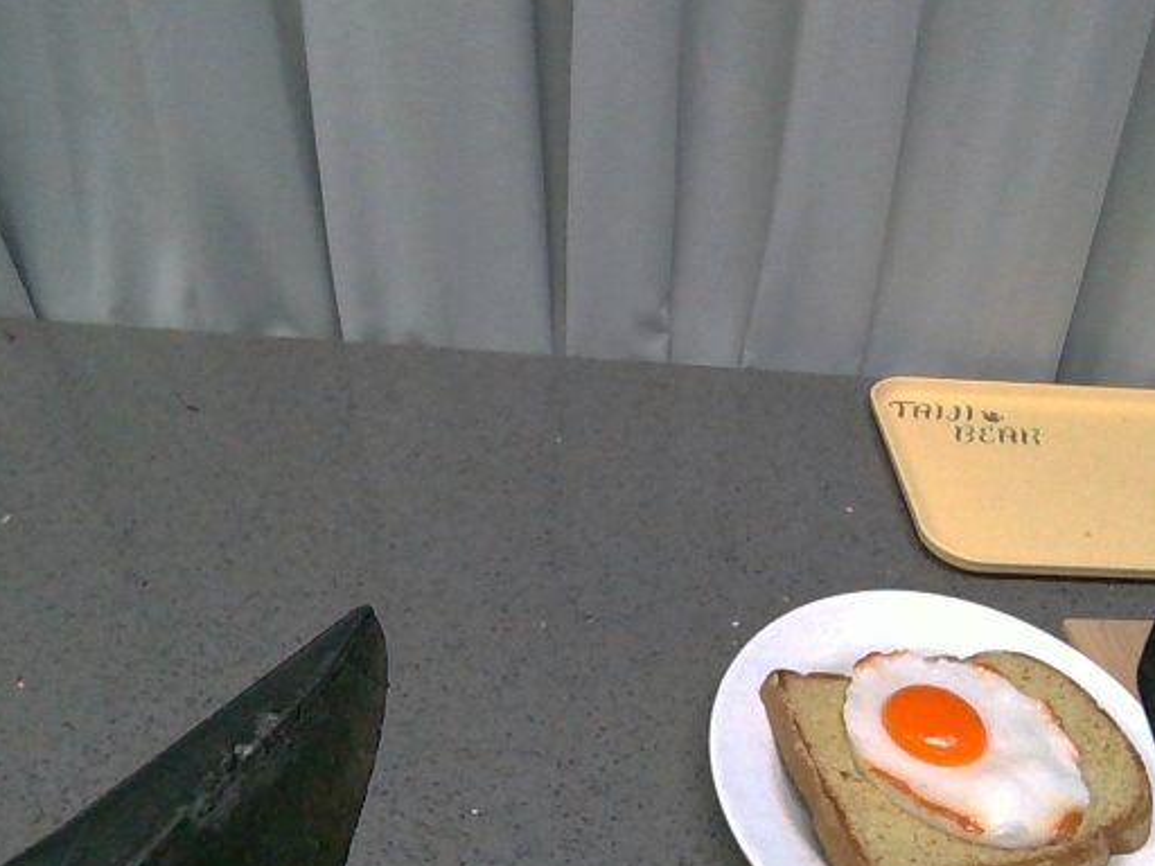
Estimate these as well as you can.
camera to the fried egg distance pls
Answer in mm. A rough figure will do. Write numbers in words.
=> Three hundred thirty-nine millimetres.
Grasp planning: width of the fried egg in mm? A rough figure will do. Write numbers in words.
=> Ninety-three millimetres.
